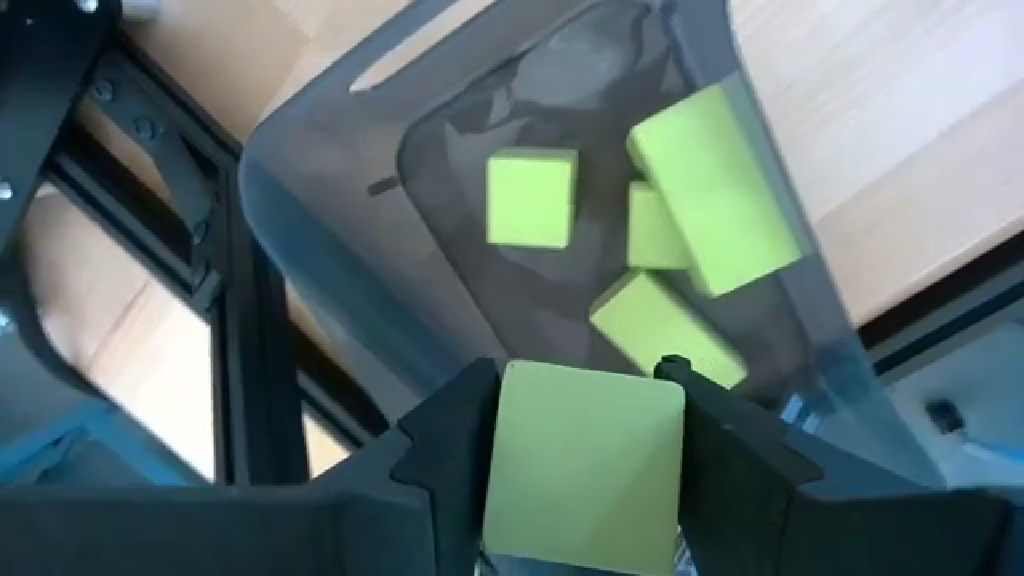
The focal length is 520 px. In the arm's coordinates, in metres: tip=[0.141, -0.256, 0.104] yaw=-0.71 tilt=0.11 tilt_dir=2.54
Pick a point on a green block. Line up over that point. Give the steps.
Green block: at (584, 456)
Spot straight below the gripper: (564, 383)
Error right in the image ≈ 0.004 m
Error up in the image ≈ 0.005 m (as if seen from straight overhead; perspective puts the point's pixel below the landing spot)
Image right, in the arm's axes = (cos(yaw), sin(yaw)) = (cos(-0.71), sin(-0.71)) = (0.758, -0.652)
Image up, in the arm's axes = (-sin(yaw), cos(yaw)) = (0.652, 0.758)
Move = error right * image right + error up * image up = 0.004 * (0.758, -0.652) + 0.005 * (0.652, 0.758) = (0.006, 0.001) m
Target = tip + move = (0.141, -0.256) + (0.006, 0.001) = (0.147, -0.255) m
Distance to move = sqrt(0.006^2 + 0.001^2) = 0.006 m
Lined up already (within 0.02 m)? 0.006 < 0.02, so yes
